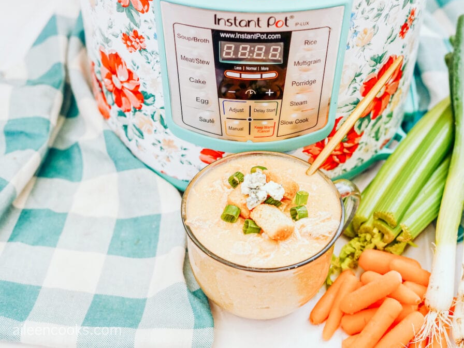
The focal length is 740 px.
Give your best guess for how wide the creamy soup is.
0.107 m.
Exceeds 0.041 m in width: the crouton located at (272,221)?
No.
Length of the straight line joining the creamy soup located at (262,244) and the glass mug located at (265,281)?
0.025 m.
